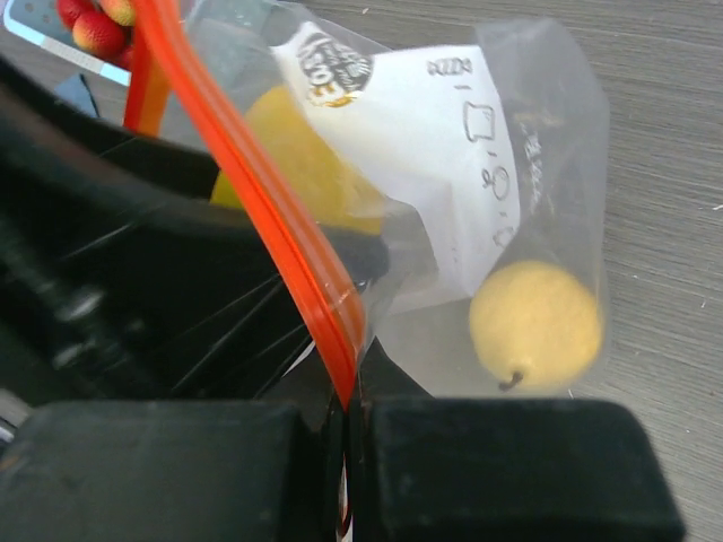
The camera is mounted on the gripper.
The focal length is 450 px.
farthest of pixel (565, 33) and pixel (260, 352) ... pixel (565, 33)
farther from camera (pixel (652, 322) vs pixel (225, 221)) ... pixel (652, 322)
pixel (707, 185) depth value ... 11.7 in
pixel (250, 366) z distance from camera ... 4.8 in
